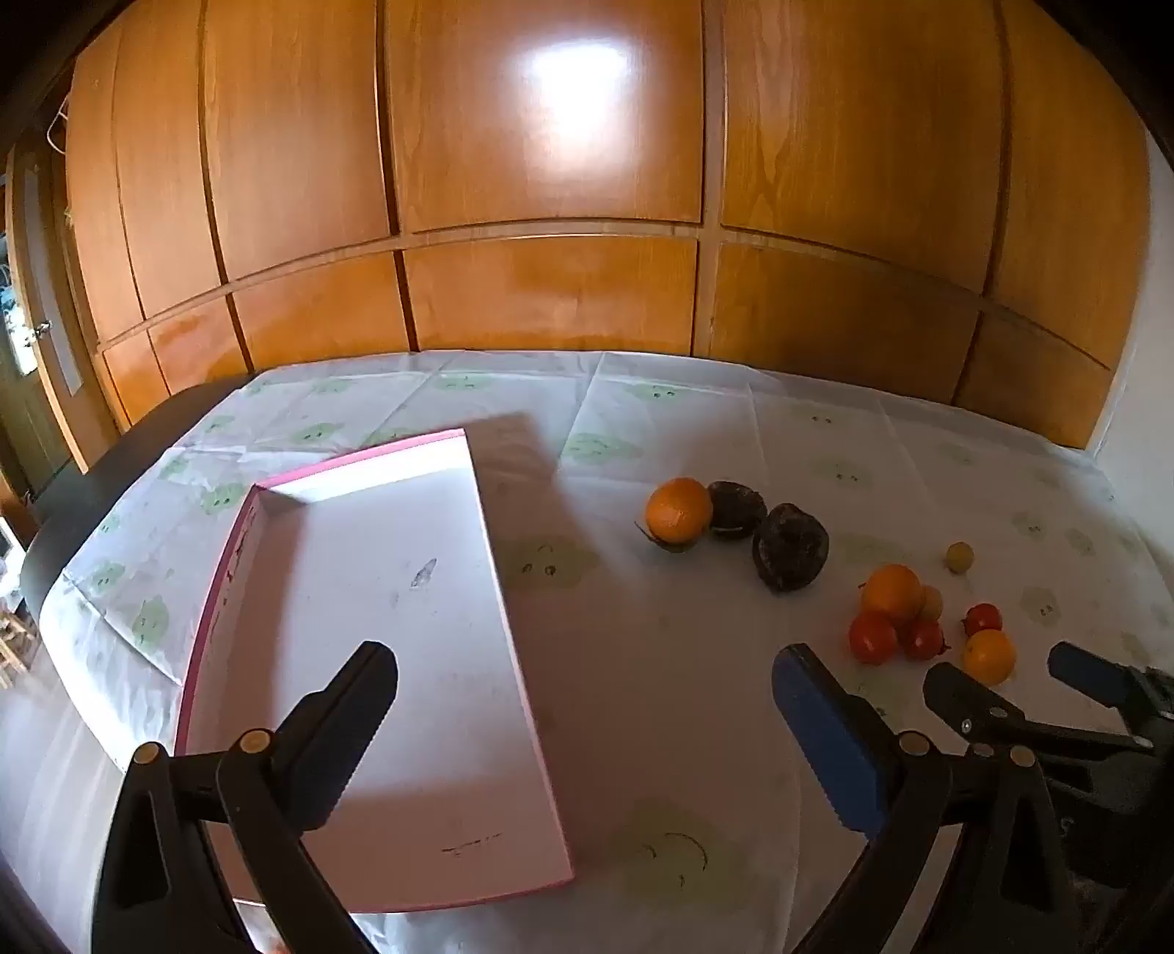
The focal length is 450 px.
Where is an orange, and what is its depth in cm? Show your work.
Pixel: (679, 511)
Edge pixels: (645, 510), (712, 510)
Span in the image = 712 − 645 = 67 px
Physical span ≈ 4.0 cm
Depth = focal length × physical span / span in the image = 450 × 4.0 / 67 = 26.9 cm
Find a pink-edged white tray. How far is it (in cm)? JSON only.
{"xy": [368, 544], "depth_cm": 27.4}
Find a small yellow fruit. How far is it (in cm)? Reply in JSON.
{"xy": [960, 558], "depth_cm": 24.6}
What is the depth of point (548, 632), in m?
0.228
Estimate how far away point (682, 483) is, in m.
0.262
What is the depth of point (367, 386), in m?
0.469
